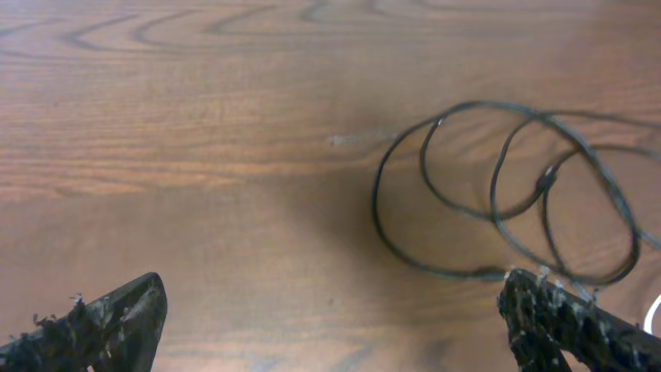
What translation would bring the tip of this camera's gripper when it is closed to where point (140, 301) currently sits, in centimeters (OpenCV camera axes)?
(-4.6, -0.6, -1.3)

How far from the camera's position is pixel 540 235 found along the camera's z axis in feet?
1.145

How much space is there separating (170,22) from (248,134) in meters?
0.234

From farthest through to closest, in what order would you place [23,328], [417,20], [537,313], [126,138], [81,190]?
[417,20] → [126,138] → [81,190] → [23,328] → [537,313]

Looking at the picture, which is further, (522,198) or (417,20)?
(417,20)

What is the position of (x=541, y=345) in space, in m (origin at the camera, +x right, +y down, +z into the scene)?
(0.053, 0.040, 0.082)

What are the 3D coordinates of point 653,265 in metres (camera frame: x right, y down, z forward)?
(0.329, 0.082, 0.336)

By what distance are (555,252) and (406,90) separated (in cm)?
24.9

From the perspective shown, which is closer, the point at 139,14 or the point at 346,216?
the point at 346,216

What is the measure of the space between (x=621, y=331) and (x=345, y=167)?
1.062ft

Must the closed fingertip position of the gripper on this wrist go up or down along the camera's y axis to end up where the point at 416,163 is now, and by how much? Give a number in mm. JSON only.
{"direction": "up", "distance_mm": 58}

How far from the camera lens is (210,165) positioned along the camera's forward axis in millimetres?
382

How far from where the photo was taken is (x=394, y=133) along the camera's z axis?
0.402m

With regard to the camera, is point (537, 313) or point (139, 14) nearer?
point (537, 313)

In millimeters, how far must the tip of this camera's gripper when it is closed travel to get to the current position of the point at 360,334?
239

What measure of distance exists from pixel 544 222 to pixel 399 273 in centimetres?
16.9

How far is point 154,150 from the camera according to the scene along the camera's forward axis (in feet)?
1.280

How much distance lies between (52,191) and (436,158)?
0.432 metres

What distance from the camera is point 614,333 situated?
62 mm

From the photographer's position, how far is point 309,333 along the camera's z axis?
0.309 metres

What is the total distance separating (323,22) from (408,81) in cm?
15.6

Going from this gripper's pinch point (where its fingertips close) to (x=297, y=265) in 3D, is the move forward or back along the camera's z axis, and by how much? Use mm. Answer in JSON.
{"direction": "forward", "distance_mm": 240}

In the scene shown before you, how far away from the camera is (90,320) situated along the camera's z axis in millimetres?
68

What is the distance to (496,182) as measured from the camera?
375mm

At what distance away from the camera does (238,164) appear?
383mm

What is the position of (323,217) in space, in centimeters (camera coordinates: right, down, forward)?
(-0.4, 3.5, 35.6)

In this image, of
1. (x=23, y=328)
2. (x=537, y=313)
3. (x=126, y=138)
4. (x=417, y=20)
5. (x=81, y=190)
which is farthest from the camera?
(x=417, y=20)
